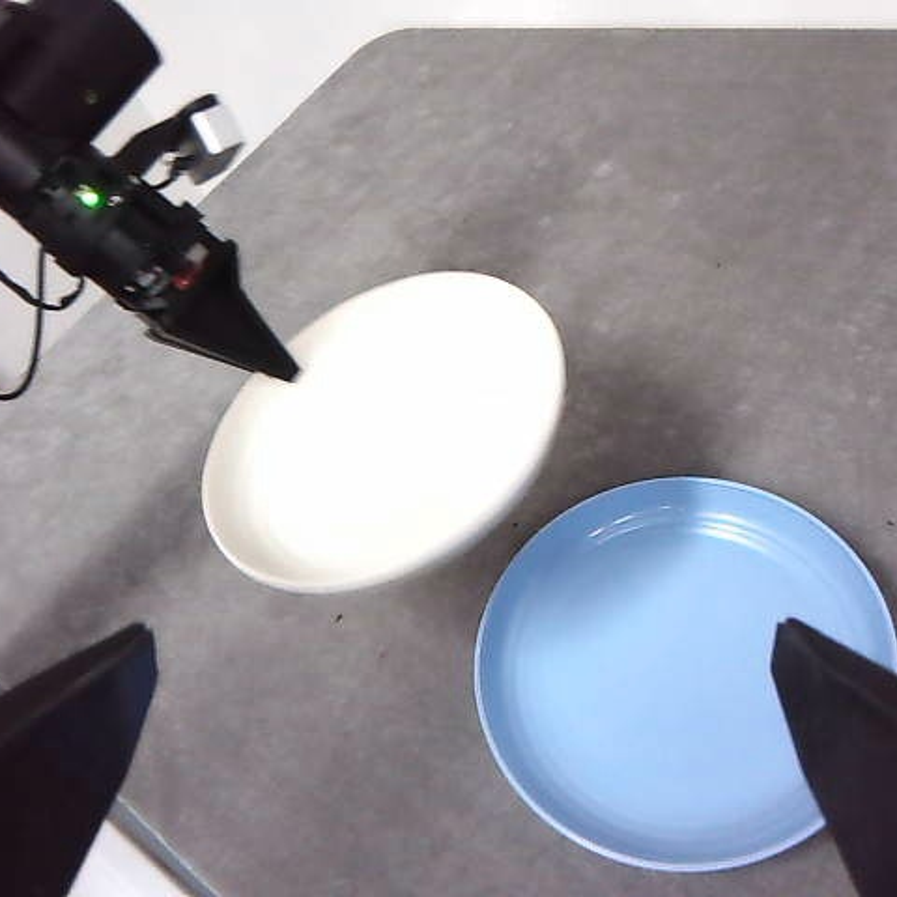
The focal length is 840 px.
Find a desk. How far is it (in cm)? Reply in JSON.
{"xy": [748, 225], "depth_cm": 59.5}
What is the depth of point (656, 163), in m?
0.671
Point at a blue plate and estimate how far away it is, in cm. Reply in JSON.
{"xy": [686, 669], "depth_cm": 41.7}
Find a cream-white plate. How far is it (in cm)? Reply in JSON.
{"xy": [395, 430], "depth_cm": 44.1}
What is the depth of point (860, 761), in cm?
9.9
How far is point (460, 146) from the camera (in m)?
0.783
